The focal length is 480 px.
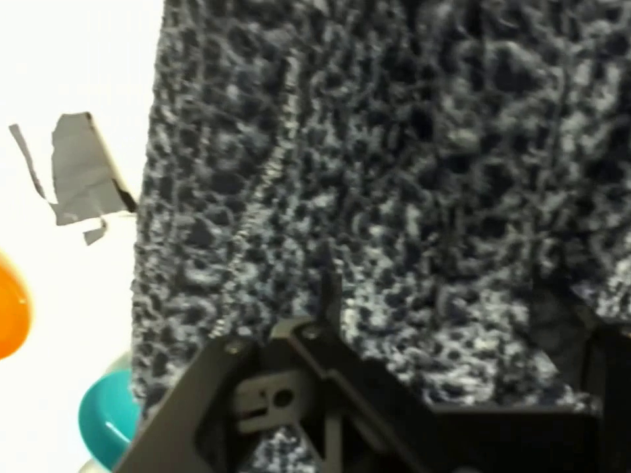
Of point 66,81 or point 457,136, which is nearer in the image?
point 457,136

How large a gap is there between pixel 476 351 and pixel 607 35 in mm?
116

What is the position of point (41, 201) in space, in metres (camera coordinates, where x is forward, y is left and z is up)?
(0.309, 0.168, 0.022)

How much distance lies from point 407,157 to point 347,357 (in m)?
0.11

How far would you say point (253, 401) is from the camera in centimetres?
11.2

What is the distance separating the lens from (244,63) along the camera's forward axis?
171mm

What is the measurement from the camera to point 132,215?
301 millimetres

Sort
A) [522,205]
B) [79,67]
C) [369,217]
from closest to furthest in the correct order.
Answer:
[522,205] → [369,217] → [79,67]

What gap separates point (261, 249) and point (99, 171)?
0.456 ft

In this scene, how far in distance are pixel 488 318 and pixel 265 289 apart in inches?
3.66

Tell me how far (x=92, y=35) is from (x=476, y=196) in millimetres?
224

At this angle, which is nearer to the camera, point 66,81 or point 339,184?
point 339,184

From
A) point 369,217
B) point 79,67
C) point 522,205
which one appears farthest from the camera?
point 79,67

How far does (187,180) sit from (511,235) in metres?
0.13

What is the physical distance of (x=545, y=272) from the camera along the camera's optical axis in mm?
165

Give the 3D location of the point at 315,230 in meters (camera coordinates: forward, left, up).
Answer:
(0.209, 0.000, 0.003)

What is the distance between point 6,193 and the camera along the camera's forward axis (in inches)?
12.20

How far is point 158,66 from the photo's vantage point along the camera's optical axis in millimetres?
215

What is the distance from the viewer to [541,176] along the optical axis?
0.15 metres

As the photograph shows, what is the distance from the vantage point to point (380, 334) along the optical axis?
0.648ft

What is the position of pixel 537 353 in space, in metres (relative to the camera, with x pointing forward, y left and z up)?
(0.172, -0.081, -0.043)

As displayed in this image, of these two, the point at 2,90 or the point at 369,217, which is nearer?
the point at 369,217

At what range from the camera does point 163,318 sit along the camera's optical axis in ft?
0.67
